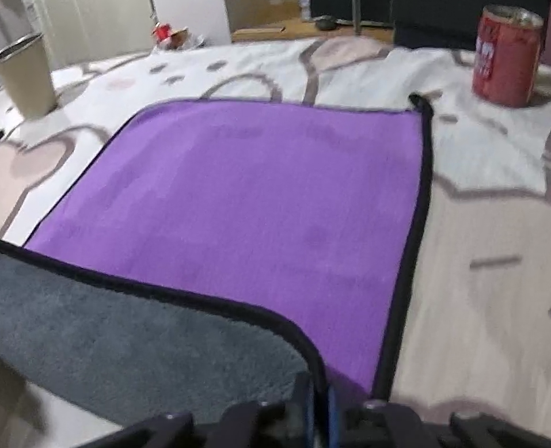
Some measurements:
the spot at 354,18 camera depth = 1.689 m
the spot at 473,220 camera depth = 0.260 m
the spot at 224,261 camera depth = 0.261 m
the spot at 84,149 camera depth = 0.403 m
